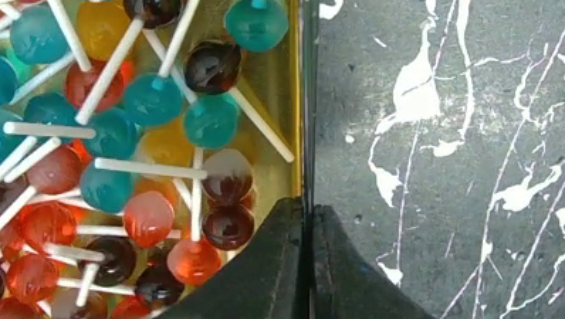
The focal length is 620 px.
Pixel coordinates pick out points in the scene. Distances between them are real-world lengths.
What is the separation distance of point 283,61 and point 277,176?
0.032 meters

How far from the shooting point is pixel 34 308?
0.172 m

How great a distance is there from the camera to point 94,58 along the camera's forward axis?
0.147 metres

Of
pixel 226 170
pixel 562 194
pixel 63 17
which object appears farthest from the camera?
pixel 562 194

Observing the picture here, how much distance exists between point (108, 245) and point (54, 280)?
0.018 metres

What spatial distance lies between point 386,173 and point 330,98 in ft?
0.097

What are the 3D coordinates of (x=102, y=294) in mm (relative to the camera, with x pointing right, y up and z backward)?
(-50, -37, -174)

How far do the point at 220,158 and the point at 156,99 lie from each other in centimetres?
2.3

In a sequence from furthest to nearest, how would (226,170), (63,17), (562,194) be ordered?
(562,194)
(226,170)
(63,17)

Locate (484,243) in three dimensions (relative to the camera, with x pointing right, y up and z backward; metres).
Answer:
(0.065, -0.027, -0.193)

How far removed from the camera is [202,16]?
14.8 centimetres

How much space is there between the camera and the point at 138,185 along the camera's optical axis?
162mm

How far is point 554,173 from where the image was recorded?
0.598ft

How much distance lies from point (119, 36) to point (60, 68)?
17 millimetres

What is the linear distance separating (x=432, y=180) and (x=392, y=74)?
1.43 inches

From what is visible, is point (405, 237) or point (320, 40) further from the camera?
point (405, 237)

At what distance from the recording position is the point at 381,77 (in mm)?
169

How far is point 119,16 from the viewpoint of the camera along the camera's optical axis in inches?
5.66

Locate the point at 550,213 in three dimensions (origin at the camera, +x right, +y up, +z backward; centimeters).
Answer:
(8.4, -1.7, -18.8)

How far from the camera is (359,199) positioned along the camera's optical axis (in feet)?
0.609

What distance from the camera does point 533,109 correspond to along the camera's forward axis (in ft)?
0.568

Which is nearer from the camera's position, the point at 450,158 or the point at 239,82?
the point at 239,82
